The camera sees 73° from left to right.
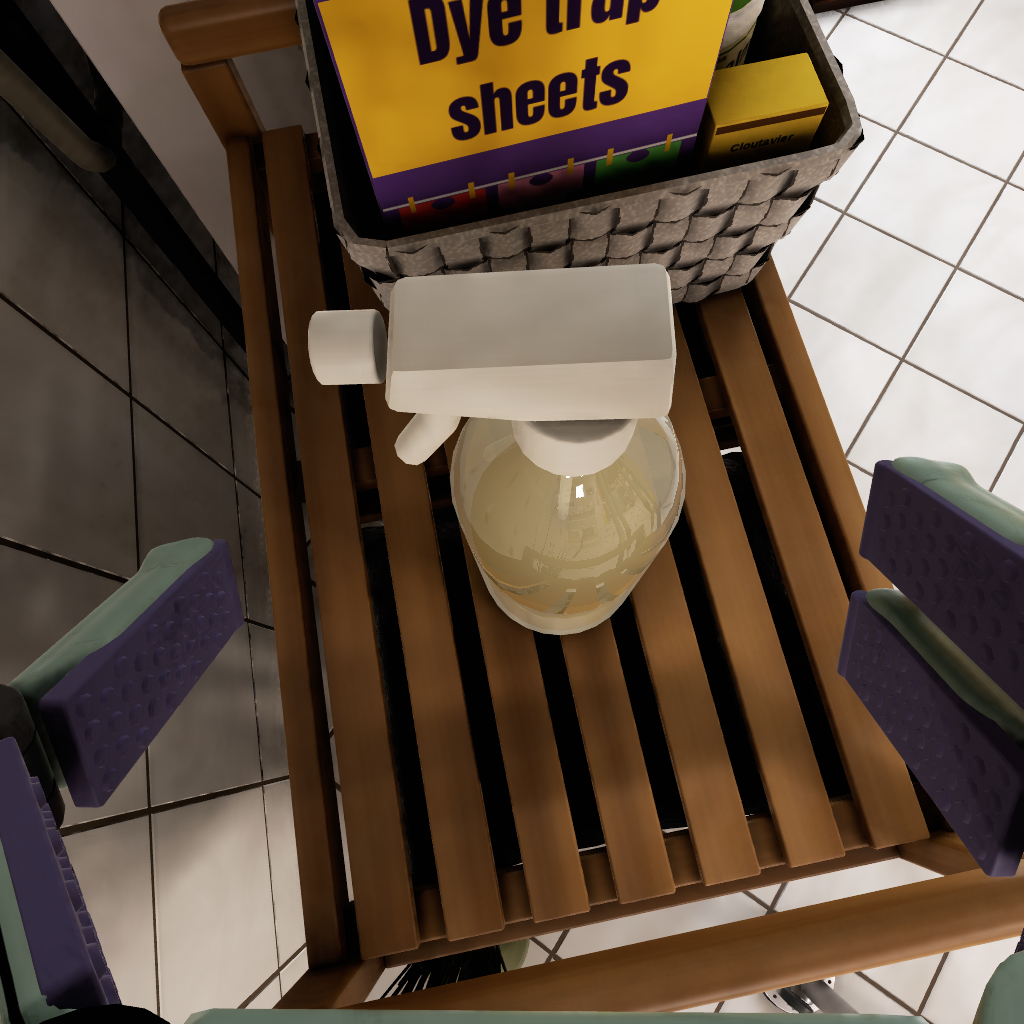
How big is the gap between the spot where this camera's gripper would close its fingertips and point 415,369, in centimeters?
5.0

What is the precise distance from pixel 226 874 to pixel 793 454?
69.2 centimetres

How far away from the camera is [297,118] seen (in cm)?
63.4

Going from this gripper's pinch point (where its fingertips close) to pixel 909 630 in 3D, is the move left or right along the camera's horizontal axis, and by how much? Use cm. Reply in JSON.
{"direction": "right", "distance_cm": 6.2}

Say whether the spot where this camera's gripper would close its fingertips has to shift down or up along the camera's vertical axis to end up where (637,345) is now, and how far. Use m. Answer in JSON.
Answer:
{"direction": "up", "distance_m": 0.046}

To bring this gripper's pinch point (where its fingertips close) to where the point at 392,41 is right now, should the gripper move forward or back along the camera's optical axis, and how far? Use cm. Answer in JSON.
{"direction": "forward", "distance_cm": 9.6}

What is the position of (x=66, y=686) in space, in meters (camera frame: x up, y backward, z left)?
(-0.023, -0.089, 0.058)

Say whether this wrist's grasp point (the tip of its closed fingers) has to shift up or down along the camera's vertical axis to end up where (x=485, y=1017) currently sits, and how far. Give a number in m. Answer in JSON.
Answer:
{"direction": "down", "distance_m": 0.016}

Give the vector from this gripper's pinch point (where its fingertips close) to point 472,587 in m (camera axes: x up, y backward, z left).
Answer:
(-0.027, -0.232, 0.026)

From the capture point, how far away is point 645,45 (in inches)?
9.89

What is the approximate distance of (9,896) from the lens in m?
0.06

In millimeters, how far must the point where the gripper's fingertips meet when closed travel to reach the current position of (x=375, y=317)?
67

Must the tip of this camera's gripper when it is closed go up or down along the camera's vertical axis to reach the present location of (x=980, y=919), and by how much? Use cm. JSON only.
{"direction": "down", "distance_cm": 13.0}

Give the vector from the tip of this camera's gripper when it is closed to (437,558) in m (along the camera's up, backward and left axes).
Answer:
(-0.012, -0.237, 0.045)

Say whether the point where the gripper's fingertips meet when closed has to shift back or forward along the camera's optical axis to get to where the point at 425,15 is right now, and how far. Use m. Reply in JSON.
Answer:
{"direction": "forward", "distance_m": 0.091}

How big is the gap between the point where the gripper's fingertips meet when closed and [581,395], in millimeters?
44

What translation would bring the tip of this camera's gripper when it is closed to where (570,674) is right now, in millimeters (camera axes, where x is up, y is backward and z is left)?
(-69, -217, -24)

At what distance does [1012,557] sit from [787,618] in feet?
1.23

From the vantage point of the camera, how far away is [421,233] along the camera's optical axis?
29.1 centimetres

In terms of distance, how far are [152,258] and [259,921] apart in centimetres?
78.2
